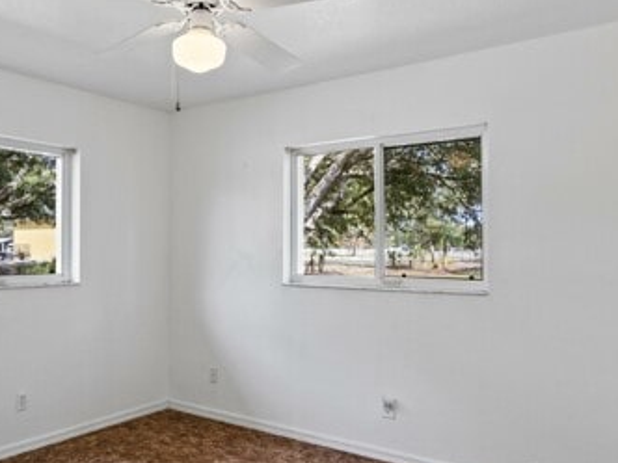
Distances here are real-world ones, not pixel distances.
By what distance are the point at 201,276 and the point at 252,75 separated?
5.07 feet

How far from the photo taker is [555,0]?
9.15 feet

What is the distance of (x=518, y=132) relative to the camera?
330 centimetres

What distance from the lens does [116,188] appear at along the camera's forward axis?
4.15 metres

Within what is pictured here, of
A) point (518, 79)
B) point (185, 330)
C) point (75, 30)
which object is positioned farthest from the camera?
point (185, 330)

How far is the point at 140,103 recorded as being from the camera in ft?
14.1

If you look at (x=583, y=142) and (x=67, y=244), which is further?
(x=67, y=244)

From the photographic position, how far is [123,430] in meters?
3.92

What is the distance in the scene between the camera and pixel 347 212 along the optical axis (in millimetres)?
3955

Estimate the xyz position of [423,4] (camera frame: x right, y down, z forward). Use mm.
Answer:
(479, -982, 2745)

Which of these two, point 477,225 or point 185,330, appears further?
point 185,330

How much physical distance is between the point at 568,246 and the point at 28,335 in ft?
10.1

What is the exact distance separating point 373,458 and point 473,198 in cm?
164

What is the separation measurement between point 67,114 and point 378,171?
2.05 m

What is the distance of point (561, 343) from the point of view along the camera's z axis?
10.3 feet

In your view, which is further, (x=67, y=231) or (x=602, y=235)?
(x=67, y=231)

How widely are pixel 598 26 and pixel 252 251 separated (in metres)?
2.33

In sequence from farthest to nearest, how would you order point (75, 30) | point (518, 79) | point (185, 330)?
1. point (185, 330)
2. point (518, 79)
3. point (75, 30)

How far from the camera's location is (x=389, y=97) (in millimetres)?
3676

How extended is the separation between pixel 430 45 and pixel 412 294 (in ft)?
4.50

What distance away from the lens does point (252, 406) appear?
13.5ft

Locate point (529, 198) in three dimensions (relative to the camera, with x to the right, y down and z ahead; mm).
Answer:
(1104, -164, 3266)

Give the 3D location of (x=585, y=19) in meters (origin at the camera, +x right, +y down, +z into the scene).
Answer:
(1.25, -0.97, 3.02)
